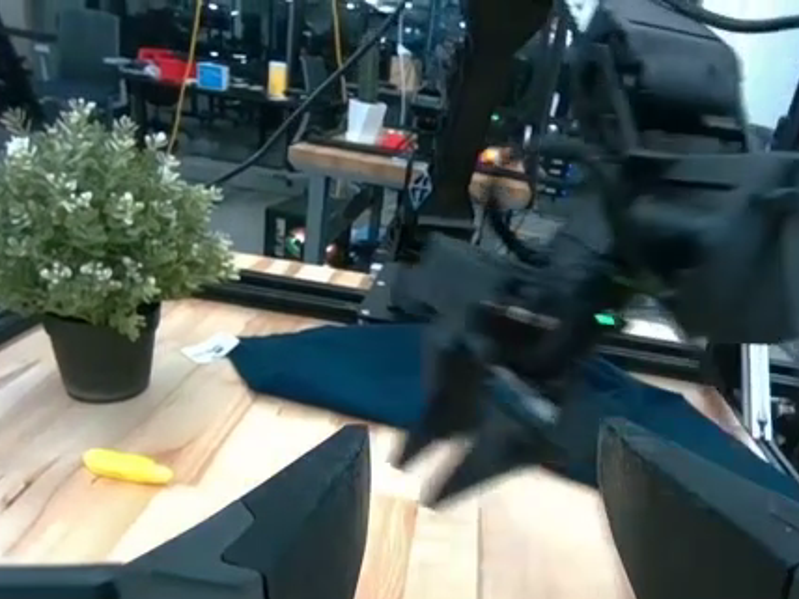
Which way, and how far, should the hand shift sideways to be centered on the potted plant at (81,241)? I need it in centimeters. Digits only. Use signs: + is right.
-24.0

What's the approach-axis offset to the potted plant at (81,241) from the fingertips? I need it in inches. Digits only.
11.8

